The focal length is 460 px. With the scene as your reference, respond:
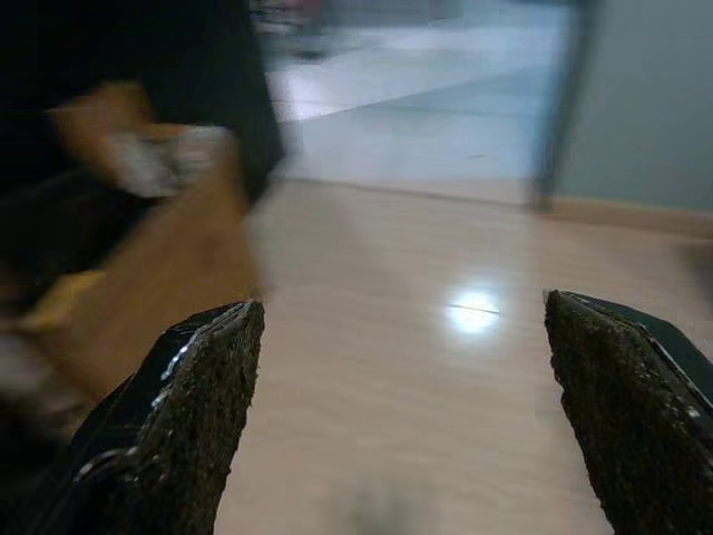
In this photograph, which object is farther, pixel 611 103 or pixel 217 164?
pixel 611 103

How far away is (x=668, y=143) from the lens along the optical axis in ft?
3.05

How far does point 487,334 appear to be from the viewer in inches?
36.42

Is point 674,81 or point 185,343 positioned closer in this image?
point 185,343

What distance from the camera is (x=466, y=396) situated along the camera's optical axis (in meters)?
0.84

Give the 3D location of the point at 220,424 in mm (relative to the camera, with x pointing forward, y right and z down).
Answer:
(82, -25, 28)

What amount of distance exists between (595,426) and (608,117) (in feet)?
3.43

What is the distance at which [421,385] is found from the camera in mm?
864

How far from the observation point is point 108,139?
0.78 meters

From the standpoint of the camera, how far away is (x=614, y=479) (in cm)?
7.5

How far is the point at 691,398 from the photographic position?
60 millimetres

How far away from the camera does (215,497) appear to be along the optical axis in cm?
8.0

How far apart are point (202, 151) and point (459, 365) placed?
24.09 inches

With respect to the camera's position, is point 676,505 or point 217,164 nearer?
point 676,505

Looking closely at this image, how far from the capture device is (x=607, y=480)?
76mm

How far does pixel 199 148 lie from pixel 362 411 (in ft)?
1.79

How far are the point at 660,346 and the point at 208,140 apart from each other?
797 mm

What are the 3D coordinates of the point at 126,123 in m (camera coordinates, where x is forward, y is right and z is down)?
(0.806, -0.416, -0.259)

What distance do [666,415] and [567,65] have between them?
1061 millimetres

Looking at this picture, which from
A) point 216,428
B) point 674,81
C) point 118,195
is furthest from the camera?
point 674,81

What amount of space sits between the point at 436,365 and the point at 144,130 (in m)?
0.71

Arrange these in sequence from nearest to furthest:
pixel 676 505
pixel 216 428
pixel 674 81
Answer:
pixel 676 505 → pixel 216 428 → pixel 674 81

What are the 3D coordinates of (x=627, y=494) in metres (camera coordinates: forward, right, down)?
(0.071, 0.042, 0.035)
